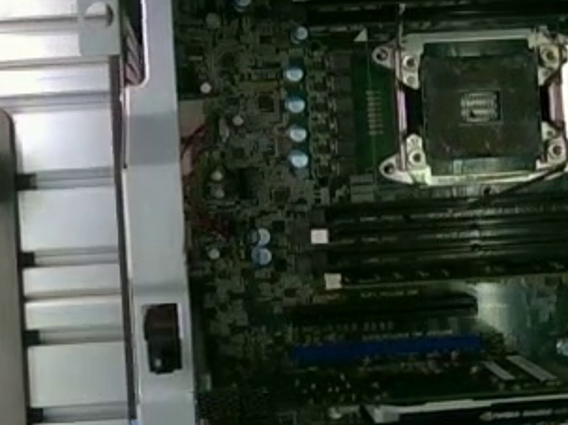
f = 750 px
Q: Compared with the spot at pixel (130, 278), is the spot at pixel (546, 287) closer to the camera? (Y/N)
A: N
Q: how far away is the spot at pixel (471, 188) from the camera in this shot
I need it in mm. Reply in plain English.
A: Roughly 378 millimetres.
Q: How long would a straight line from the spot at pixel (210, 188) to the spot at pixel (471, 188) be (mm)? Reply in plain English.
A: Just about 128 millimetres.
Q: the depth at the spot at pixel (308, 219) (mm)? Reply in plain English.
A: The camera is 367 millimetres from the spot at pixel (308, 219).
Q: How far is the spot at pixel (130, 278) to the spot at pixel (441, 90) (mm)? Reply in plain English.
A: Around 215 millimetres.
Q: Measure how far the spot at pixel (308, 219) and the spot at pixel (411, 152) are from each other. I need it in mm. Reply in plain English.
A: approx 60 millimetres
Q: Looking at this photo, what's the depth of the spot at pixel (411, 152) (mm)? Reply in plain English.
A: The spot at pixel (411, 152) sits about 371 millimetres away.
